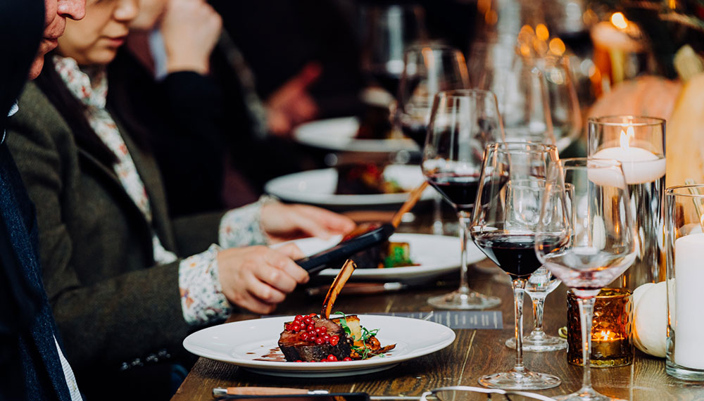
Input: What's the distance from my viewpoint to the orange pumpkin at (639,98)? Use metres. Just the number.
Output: 2.094
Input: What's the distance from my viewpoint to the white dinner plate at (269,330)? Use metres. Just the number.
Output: 1.476
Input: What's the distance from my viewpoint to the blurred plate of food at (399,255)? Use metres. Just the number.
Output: 1.752
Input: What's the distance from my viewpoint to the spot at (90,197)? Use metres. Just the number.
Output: 1.860
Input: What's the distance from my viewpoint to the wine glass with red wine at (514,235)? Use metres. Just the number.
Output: 1.364
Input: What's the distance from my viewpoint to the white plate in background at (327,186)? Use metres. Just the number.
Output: 2.323
